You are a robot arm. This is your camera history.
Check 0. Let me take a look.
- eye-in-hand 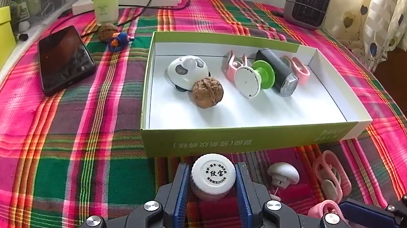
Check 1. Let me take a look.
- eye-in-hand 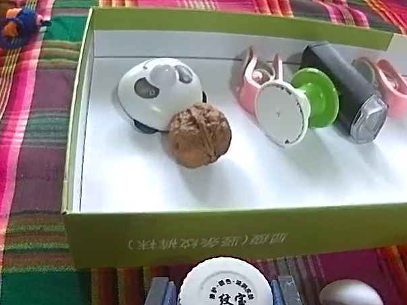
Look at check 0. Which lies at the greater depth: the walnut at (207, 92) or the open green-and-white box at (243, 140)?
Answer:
walnut
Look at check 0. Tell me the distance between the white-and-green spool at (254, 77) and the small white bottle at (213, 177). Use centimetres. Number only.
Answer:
11.2
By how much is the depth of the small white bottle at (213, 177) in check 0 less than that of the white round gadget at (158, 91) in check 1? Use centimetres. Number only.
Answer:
8.8
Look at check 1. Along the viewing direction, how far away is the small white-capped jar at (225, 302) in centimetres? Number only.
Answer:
11.0
